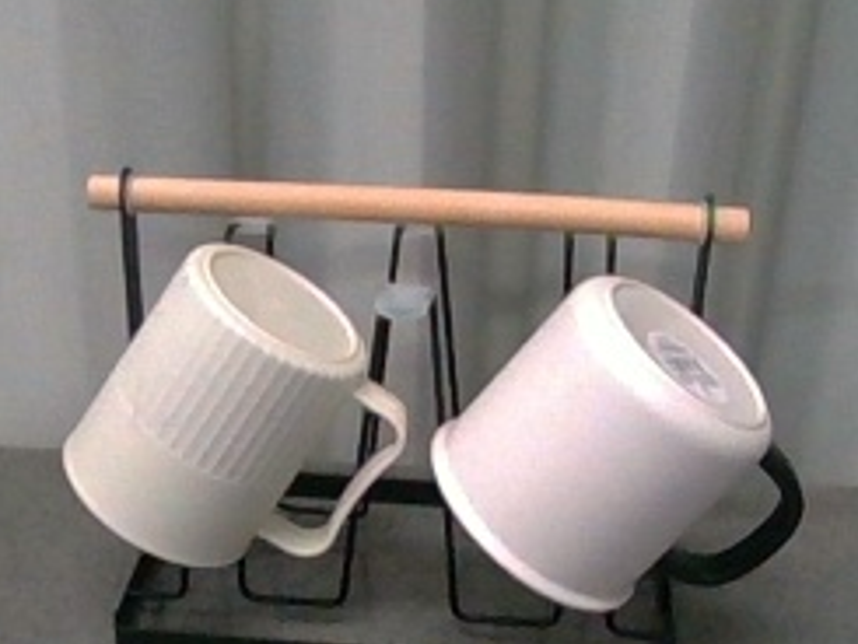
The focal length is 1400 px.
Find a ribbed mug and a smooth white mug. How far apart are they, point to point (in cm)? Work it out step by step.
Ribbed mug: pixel (225, 418), depth ≈ 48.9 cm
Smooth white mug: pixel (607, 453), depth ≈ 46.4 cm
Gap across the image ≈ 12.9 cm
Depth gap = 48.9 - 46.4 = 2.5 cm
Straight-line distance = √(gap across the image² + depth gap²) = √(12.9² + 2.5²) = 13.1 cm
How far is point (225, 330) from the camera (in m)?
0.477
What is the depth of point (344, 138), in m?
0.637
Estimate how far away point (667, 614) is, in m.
0.575
